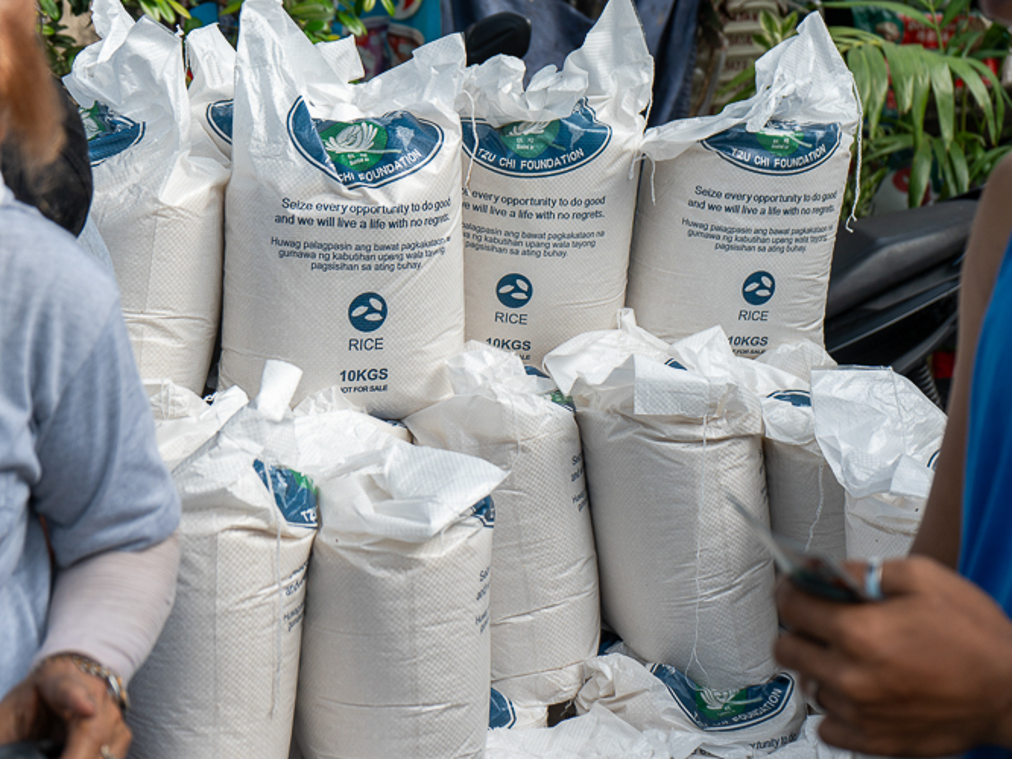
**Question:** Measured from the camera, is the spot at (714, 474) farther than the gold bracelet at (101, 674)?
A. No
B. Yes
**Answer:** B

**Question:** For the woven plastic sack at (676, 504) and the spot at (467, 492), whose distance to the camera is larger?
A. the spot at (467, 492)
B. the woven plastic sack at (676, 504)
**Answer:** B

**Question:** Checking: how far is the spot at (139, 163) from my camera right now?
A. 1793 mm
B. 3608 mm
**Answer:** A

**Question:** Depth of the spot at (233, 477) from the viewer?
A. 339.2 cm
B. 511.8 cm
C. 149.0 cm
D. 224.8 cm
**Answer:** C

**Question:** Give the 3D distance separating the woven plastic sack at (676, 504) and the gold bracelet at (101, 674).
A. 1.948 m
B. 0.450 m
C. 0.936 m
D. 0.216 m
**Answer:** C

